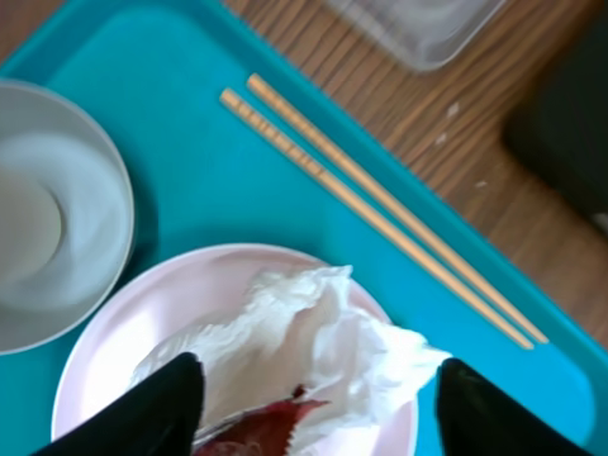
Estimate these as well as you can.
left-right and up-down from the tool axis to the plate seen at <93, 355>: left 0.120 metres and down 0.083 metres
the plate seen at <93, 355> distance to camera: 0.216 metres
